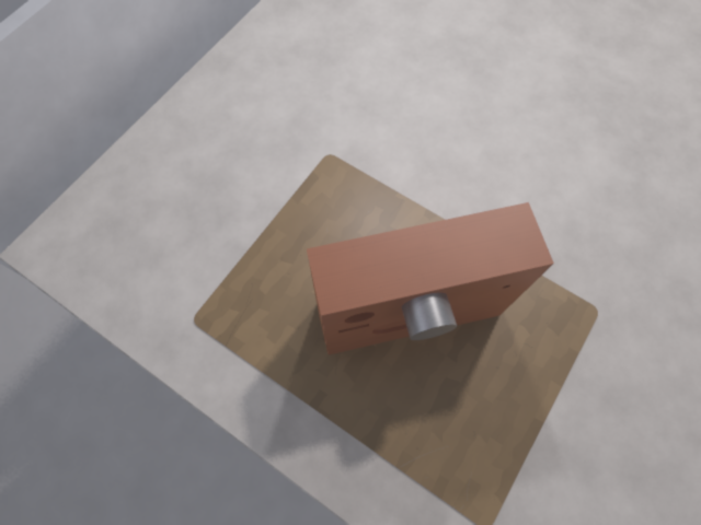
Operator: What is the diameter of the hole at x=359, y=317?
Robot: ~3 cm
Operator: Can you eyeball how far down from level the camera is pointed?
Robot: ~68°
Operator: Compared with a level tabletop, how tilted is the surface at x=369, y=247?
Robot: ~0°
